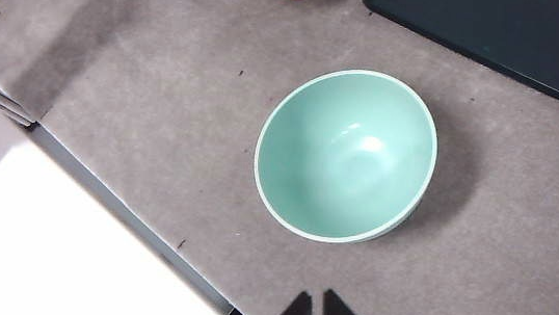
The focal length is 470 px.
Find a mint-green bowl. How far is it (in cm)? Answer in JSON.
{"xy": [347, 154], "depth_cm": 35.8}
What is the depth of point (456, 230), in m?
0.320
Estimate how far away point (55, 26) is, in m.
0.513
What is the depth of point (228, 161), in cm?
39.2
